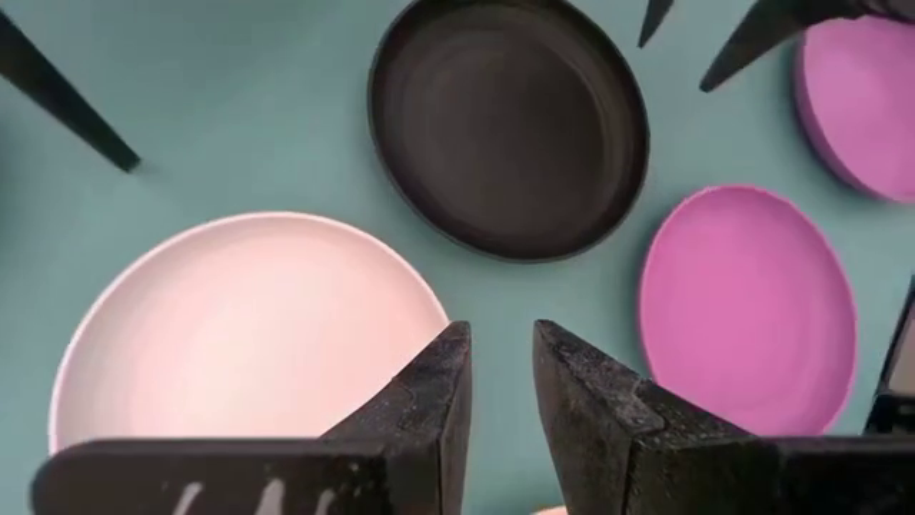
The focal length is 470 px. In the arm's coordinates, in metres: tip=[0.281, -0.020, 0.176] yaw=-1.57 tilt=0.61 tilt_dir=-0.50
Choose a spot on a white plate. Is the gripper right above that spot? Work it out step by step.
White plate: at (262, 322)
Where the gripper would land: (387, 345)
Offset right in the picture: about -0.068 m
Offset up in the picture: about 0.013 m
Picture right, in the arm's axes = (cos(yaw), sin(yaw)) = (cos(-1.57), sin(-1.57)) = (0.001, -1.000)
Picture up, in the arm's axes = (-sin(yaw), cos(yaw)) = (1.000, 0.001)
Move = offset right * picture right + offset up * picture up = -0.068 * (0.001, -1.000) + 0.013 * (1.000, 0.001) = (0.013, 0.068) m
Goal = tip + move = (0.281, -0.020) + (0.013, 0.068) = (0.294, 0.048) m
Length of the move = sqrt(0.013^2 + 0.068^2) = 0.069 m
Lined up (within 0.02 m)? 0.069 >= 0.02, so no
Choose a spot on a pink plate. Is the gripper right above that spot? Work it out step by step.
Pink plate: at (748, 322)
Where the gripper would land: (387, 345)
Offset right in the picture: about 0.269 m
Offset up in the picture: about 0.016 m
Picture right, in the arm's axes = (cos(yaw), sin(yaw)) = (cos(-1.57), sin(-1.57)) = (0.001, -1.000)
Picture up, in the arm's axes = (-sin(yaw), cos(yaw)) = (1.000, 0.001)
Move = offset right * picture right + offset up * picture up = 0.269 * (0.001, -1.000) + 0.016 * (1.000, 0.001) = (0.016, -0.269) m
Goal = tip + move = (0.281, -0.020) + (0.016, -0.269) = (0.297, -0.289) m
Length of the move = sqrt(0.016^2 + (-0.269)^2) = 0.269 m
Lined up (within 0.02 m)? 0.269 >= 0.02, so no
